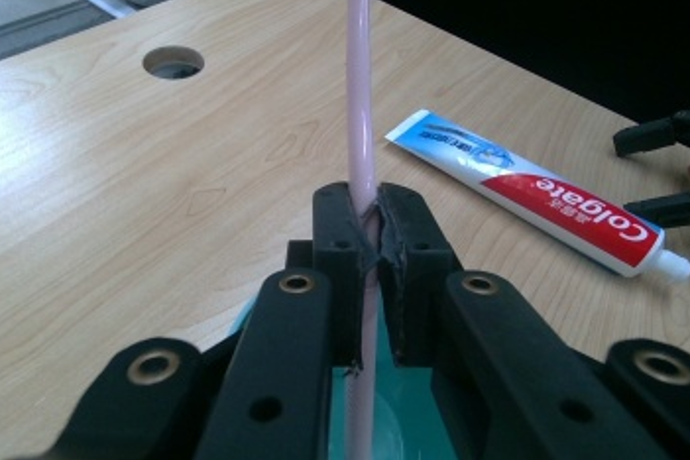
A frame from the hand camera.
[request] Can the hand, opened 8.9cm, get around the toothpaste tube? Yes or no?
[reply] Yes
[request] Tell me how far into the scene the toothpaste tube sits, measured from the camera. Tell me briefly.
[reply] 27.2cm or so.
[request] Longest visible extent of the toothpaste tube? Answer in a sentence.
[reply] It's 21.3cm long.
